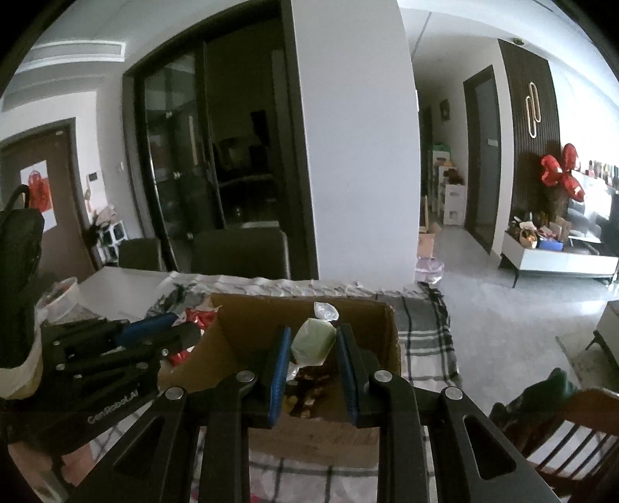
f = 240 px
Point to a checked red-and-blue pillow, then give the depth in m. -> This image doesn't seem to have a checked red-and-blue pillow in it.
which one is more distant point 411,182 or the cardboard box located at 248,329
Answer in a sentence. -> Point 411,182 sits farther back.
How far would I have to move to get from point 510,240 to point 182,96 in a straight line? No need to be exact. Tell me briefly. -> About 2.9 m apart.
